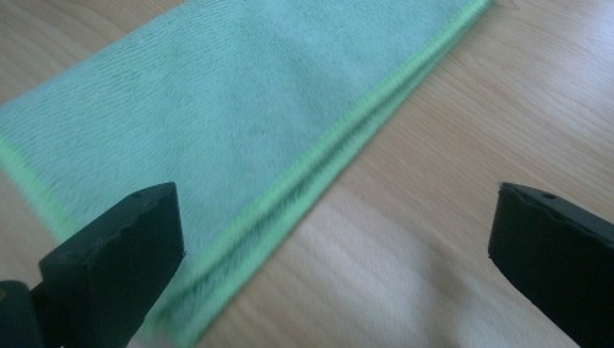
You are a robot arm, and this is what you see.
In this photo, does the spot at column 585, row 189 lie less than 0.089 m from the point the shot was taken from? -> Nope.
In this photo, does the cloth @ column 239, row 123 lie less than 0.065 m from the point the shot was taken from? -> Nope.
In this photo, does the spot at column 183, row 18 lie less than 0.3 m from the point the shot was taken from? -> Yep.
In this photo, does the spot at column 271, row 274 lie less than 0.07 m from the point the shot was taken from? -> Nope.
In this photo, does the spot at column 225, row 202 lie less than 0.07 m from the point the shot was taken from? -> Nope.
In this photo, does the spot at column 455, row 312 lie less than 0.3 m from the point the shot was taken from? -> Yep.
